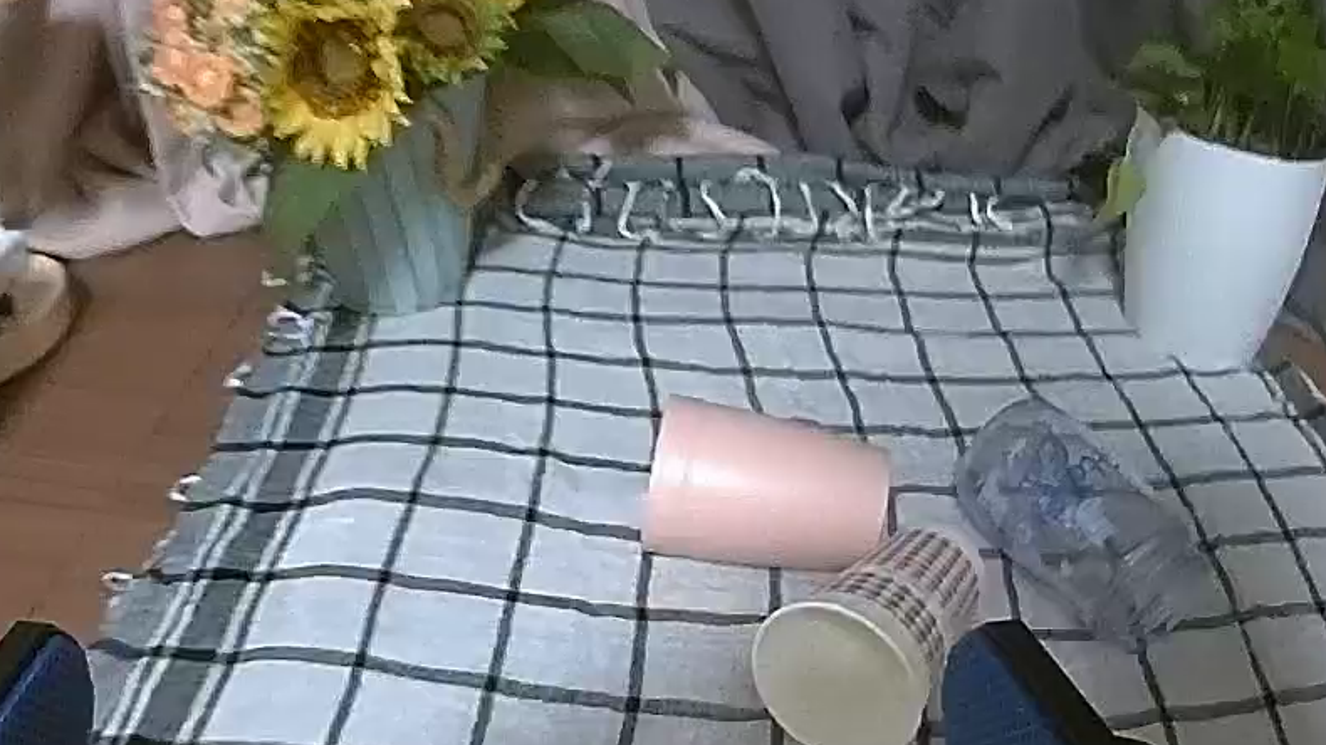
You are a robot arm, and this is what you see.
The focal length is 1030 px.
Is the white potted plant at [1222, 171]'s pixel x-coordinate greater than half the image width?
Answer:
yes
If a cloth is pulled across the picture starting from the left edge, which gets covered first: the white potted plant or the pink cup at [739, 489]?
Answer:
the pink cup
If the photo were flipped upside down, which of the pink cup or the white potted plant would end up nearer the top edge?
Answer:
the pink cup
